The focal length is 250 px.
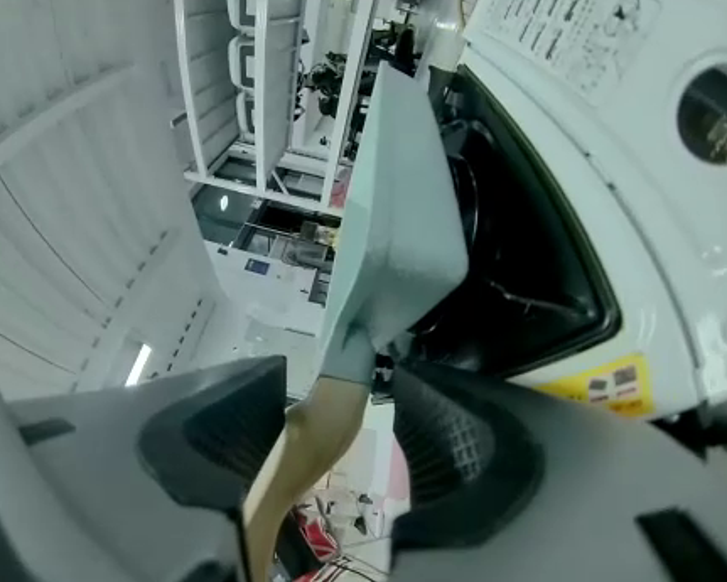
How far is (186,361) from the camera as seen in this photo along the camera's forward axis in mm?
3937

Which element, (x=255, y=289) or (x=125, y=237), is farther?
(x=255, y=289)

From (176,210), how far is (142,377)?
2035 millimetres

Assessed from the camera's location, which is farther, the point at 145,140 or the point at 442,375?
the point at 145,140

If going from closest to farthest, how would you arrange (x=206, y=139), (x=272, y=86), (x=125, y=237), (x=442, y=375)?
(x=442, y=375) → (x=272, y=86) → (x=206, y=139) → (x=125, y=237)

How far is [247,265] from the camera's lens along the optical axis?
498.3cm

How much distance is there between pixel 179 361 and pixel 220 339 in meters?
0.834

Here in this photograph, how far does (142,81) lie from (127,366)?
117.34 inches

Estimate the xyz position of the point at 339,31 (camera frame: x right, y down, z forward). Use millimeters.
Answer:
(-469, -5891, 4025)

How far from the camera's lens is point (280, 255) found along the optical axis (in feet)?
17.518

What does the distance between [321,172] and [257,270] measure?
266.9 centimetres

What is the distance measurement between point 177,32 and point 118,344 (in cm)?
281.0

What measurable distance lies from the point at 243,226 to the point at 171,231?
2807 mm

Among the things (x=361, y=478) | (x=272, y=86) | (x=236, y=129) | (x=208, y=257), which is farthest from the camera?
(x=208, y=257)

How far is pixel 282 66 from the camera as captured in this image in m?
1.053

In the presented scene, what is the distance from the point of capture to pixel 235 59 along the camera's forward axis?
88.3 cm

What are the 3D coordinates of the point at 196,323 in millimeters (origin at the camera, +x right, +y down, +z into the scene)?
(-2971, 672, 4142)

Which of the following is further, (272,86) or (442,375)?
(272,86)

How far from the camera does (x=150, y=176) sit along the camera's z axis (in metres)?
1.891

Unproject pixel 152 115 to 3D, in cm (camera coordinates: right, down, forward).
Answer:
(-190.0, -148.8, 151.6)

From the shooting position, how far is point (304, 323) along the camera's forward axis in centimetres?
485.2

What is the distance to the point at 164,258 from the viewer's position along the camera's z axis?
8.158ft

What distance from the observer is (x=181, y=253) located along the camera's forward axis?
2997 mm
